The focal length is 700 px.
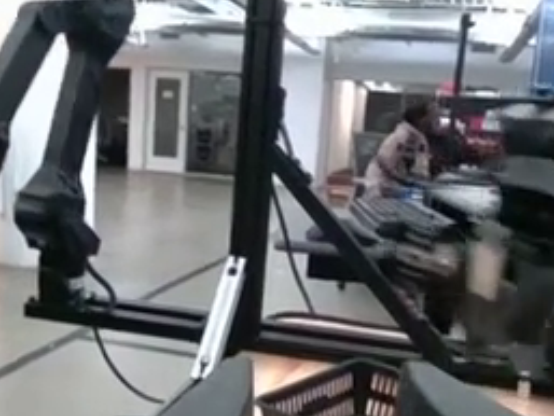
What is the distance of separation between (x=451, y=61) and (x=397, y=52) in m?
0.40

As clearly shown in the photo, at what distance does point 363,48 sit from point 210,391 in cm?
534.0

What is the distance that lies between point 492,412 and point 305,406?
508 millimetres

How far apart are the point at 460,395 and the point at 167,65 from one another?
5.40m

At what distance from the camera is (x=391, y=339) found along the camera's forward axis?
2.675ft

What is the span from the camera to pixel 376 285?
76.3 centimetres

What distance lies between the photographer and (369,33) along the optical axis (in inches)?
205.48

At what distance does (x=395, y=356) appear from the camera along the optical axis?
0.76 m

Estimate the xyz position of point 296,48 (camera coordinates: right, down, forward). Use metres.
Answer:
(0.137, -1.148, 5.228)

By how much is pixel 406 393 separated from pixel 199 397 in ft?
0.10

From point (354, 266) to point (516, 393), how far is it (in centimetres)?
21.5

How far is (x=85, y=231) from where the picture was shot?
0.88 m

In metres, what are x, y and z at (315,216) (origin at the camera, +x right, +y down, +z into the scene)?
(0.041, 0.011, 0.764)

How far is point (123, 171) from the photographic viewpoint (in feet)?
18.01

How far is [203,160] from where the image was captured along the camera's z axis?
17.591ft

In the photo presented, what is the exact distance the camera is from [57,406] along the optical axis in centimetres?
268.3

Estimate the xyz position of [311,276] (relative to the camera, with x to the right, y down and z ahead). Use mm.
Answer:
(57, 117, 1174)

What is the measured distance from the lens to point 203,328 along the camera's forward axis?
0.82 m
